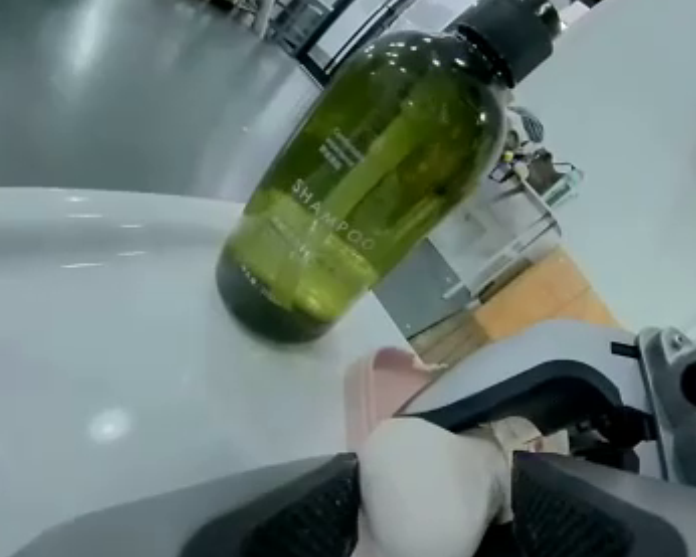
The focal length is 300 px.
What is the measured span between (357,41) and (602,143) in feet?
9.22

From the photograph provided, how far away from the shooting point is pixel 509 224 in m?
1.74

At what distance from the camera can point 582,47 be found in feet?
5.00

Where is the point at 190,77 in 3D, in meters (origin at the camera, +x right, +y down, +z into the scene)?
(-0.883, -1.054, 1.480)

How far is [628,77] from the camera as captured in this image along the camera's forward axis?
135.1 cm

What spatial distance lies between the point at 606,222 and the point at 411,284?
1.45m

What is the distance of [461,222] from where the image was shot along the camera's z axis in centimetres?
202.4

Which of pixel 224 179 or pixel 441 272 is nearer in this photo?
pixel 224 179

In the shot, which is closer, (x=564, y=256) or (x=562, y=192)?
(x=562, y=192)

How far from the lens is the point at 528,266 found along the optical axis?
183.6 cm

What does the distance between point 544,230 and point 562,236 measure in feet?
1.15

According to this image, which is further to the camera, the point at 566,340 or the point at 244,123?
the point at 244,123

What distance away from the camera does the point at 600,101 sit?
1.51 metres

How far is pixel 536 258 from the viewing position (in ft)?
5.92

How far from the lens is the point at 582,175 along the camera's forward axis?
119.1cm

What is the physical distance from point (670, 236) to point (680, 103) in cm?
97.6

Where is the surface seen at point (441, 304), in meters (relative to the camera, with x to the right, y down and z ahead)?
(0.524, 0.147, 1.664)
